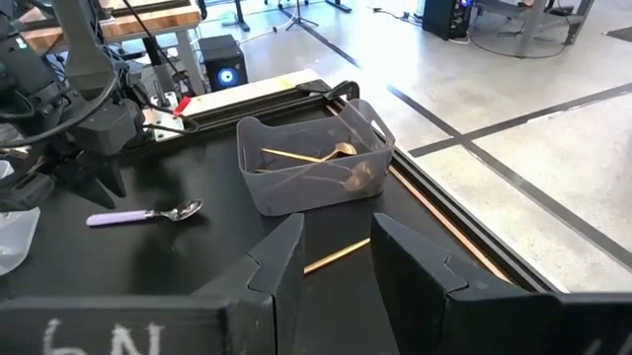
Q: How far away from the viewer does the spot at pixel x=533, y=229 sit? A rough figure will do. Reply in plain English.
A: The estimated depth of the spot at pixel x=533, y=229 from the camera is 53 inches.
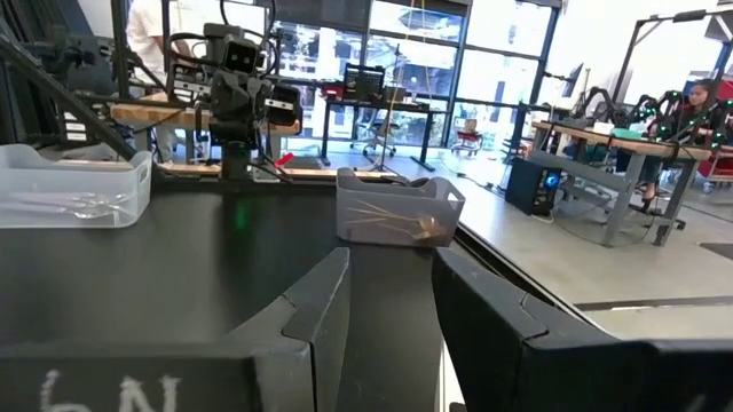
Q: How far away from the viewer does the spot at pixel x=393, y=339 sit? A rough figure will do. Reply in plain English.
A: The estimated depth of the spot at pixel x=393, y=339 from the camera is 14 inches.
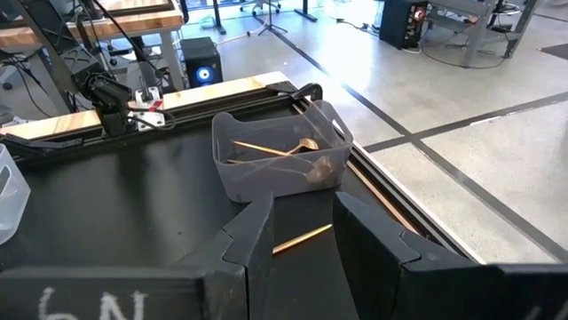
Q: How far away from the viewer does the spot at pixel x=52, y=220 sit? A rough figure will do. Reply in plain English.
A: The estimated depth of the spot at pixel x=52, y=220 from the camera is 16 inches.
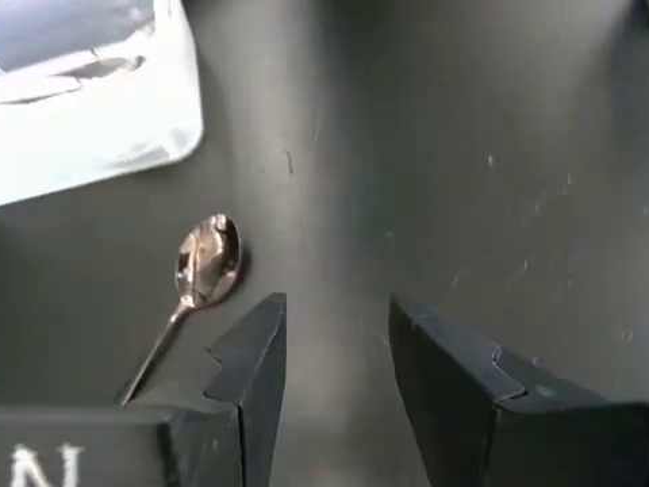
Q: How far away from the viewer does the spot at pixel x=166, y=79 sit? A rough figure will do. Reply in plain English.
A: The estimated depth of the spot at pixel x=166, y=79 from the camera is 9 inches.
